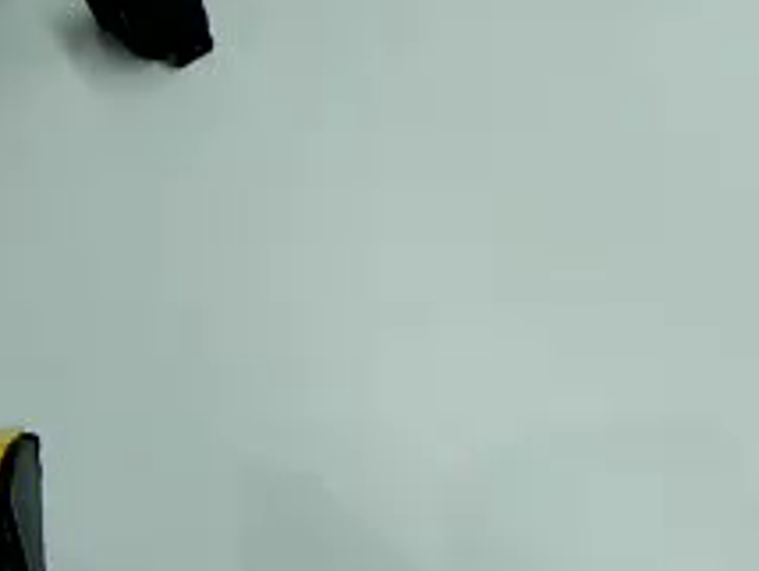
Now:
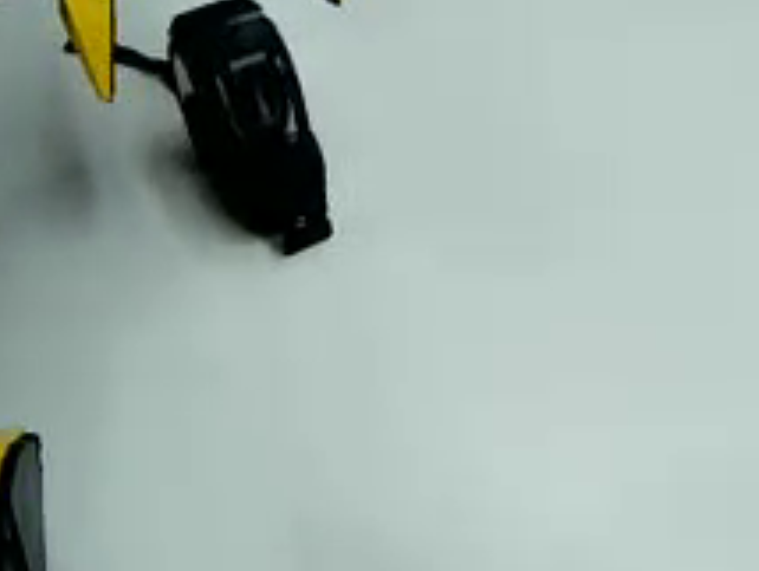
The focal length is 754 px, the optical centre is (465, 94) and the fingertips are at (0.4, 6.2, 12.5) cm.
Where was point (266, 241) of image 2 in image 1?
[162, 63]
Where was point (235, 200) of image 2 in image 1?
[133, 36]
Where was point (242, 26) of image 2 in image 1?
out of view
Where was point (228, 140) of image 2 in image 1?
out of view
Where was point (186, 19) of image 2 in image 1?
out of view
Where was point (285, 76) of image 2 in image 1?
out of view
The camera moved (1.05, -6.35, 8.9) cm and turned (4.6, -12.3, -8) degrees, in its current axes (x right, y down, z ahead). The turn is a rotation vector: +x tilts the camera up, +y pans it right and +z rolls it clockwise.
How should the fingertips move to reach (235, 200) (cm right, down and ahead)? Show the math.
Match in image 1: (133, 36)
Lens distortion: too large to triangulate
Depth by eye ≈ 31.6 cm
Right of the camera ≈ -10.0 cm
Down from the camera ≈ 4.6 cm
Offset = (right, down, depth) - fingertips = (-10.0, 4.6, 31.6) - (0.4, 6.2, 12.5) = (-10.4, -1.6, 19.1) cm
Between the fingers? no
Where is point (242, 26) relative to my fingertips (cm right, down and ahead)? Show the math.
Match in image 1: out of view, so can't triangulate
Depth by eye ≈ 30.5 cm
Right of the camera ≈ -9.3 cm
Down from the camera ≈ -2.9 cm
Offset = (right, down, depth) - fingertips = (-9.3, -2.9, 30.5) - (0.4, 6.2, 12.5) = (-9.7, -9.1, 18.0) cm
Between the fingers? no
